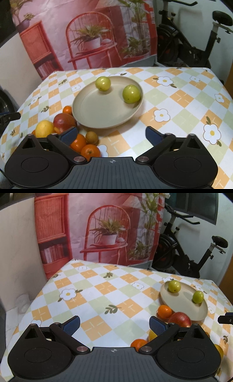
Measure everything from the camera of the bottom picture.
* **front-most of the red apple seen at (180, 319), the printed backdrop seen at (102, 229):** the red apple
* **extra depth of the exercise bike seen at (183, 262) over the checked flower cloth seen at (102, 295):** 0.769 m
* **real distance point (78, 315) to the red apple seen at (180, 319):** 0.246 m
